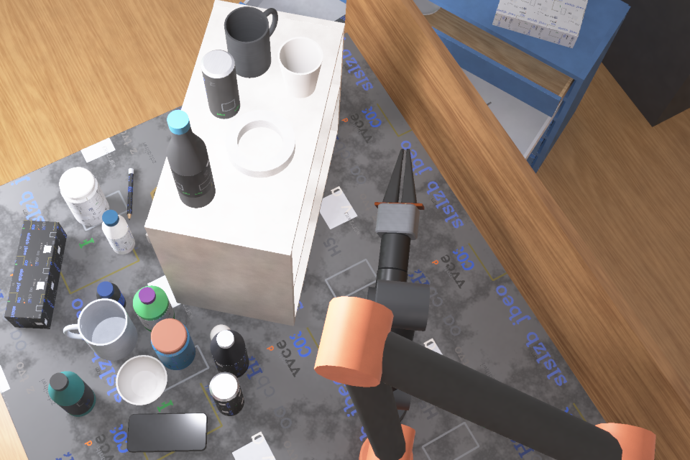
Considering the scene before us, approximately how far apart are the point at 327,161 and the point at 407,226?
1.022ft

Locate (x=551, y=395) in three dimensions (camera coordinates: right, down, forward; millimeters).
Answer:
(400, 321, 1719)

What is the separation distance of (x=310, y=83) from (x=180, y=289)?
482 millimetres

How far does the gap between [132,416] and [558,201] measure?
1.455 metres

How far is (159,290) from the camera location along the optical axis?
1.668m

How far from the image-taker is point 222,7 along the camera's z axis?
1591mm

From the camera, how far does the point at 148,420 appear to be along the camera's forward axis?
1663mm

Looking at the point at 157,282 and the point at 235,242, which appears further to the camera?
the point at 157,282

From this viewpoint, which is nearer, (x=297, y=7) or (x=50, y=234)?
(x=50, y=234)

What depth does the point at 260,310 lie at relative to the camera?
1.705 m

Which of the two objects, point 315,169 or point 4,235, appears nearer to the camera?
point 315,169

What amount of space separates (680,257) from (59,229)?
1722 mm

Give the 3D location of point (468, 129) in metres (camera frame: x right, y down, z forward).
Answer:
(0.232, -0.189, 1.663)

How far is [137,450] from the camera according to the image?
5.384ft

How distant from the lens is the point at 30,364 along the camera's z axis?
1.705m

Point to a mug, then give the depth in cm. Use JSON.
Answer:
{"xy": [105, 329], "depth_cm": 173.4}

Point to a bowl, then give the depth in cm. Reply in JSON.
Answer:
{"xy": [141, 379], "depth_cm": 169.7}

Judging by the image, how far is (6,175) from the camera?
2.572 meters

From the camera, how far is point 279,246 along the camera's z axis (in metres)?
1.412
